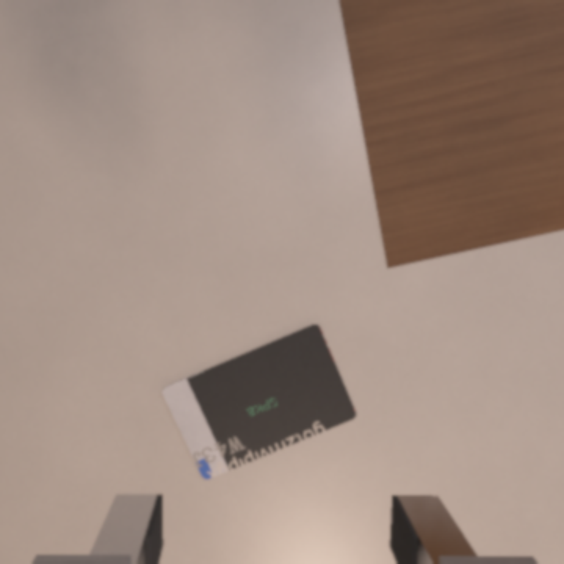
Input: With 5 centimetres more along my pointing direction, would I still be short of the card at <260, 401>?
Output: yep
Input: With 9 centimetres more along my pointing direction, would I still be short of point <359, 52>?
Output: yep
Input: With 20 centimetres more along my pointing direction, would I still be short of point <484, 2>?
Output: nope
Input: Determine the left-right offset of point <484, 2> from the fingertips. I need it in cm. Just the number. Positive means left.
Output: -10.0
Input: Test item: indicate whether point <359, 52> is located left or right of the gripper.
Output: right
